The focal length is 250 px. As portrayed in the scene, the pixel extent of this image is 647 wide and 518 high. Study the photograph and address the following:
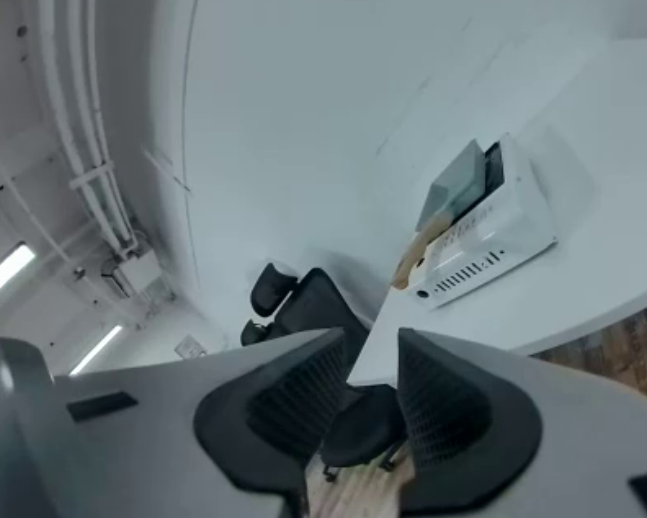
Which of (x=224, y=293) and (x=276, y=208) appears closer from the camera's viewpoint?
(x=276, y=208)

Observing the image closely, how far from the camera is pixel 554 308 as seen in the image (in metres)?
0.202

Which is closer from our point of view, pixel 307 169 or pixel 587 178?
pixel 587 178

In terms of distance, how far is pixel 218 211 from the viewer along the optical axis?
70.35 inches

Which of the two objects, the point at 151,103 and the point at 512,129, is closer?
the point at 512,129

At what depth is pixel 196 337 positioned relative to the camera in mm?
4935

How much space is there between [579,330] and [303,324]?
1.401m

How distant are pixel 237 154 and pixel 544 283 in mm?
1391

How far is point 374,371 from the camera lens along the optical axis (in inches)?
20.69

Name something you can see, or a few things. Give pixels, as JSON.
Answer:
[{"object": "pan", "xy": [464, 177]}]

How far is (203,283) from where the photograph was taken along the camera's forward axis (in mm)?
3379

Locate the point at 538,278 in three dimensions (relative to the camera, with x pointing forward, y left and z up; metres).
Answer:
(0.245, -0.267, -0.038)

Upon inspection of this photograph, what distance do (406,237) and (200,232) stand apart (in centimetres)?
197.4

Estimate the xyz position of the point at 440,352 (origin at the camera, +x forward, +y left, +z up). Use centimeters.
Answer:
(8.6, -4.2, -3.7)

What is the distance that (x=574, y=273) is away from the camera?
19.3 cm

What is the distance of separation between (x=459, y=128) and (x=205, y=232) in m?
2.189

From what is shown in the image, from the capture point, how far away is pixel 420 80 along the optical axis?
55.7 cm

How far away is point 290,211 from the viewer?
131.9 cm
